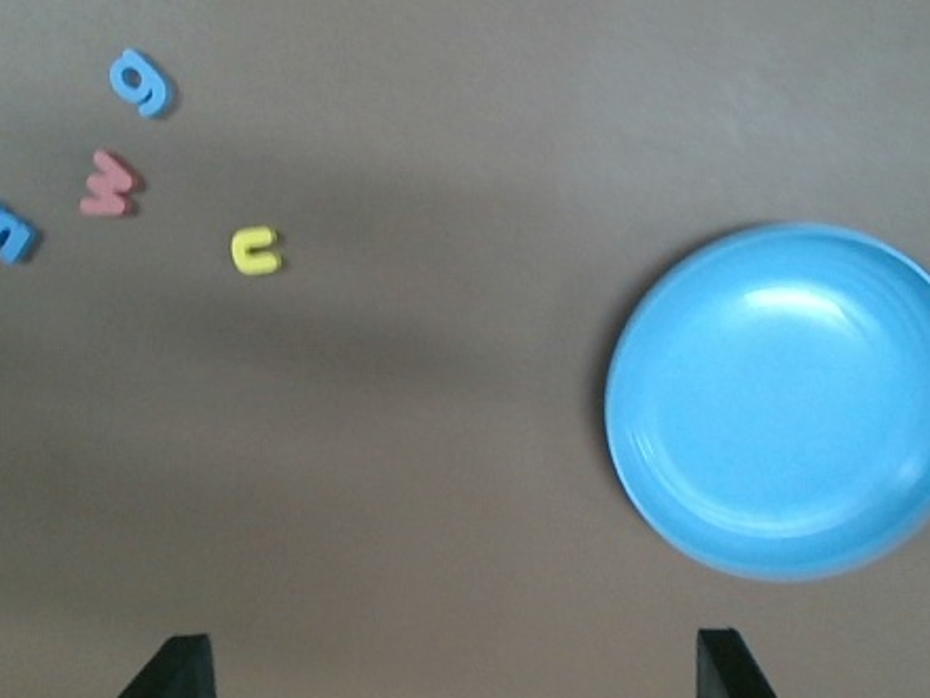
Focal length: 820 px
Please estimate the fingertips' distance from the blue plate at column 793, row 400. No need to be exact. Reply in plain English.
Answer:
336 millimetres, roughly.
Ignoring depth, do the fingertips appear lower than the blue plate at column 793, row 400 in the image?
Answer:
Yes.
